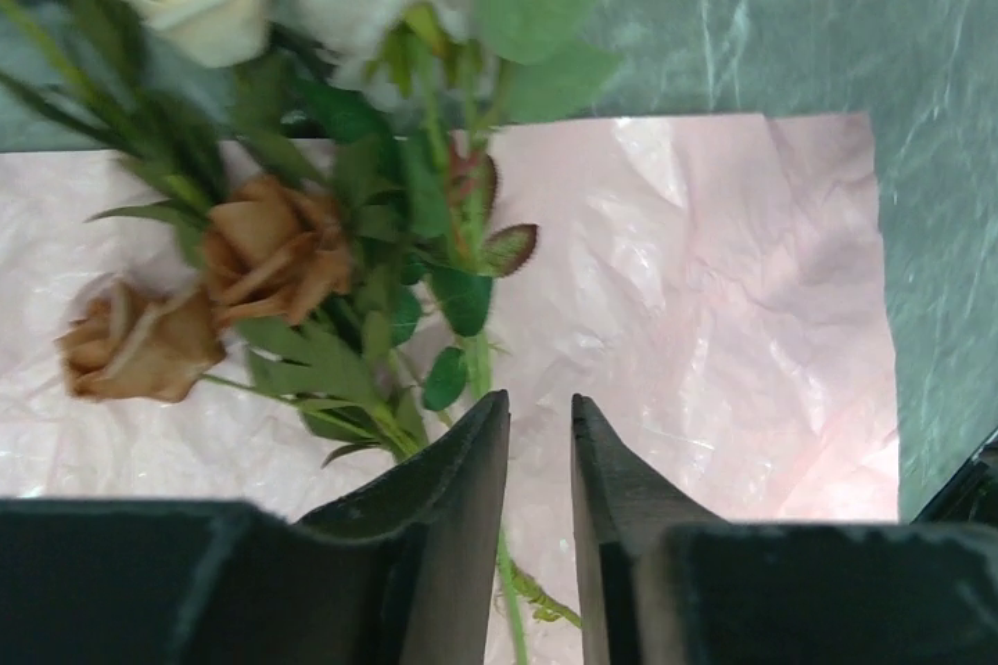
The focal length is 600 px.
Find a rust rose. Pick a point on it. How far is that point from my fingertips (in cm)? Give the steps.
Where the fingertips would meet: at (539, 406), depth ≈ 14.9 cm
Rust rose: at (277, 262), depth ≈ 18.1 cm
Ahead = object depth - fingertip depth = 18.1 - 14.9 = 3.2 cm
Right of the fingertips ≈ -8.1 cm
Down from the fingertips ≈ -4.0 cm
Distance = √(ahead² + right² + down²) = √(3.2² + (-8.1)² + (-4.0)²) = 9.6 cm
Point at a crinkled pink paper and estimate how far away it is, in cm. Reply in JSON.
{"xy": [689, 308], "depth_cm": 33.7}
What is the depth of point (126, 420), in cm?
21.3
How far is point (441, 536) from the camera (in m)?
0.080
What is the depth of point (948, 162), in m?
0.456
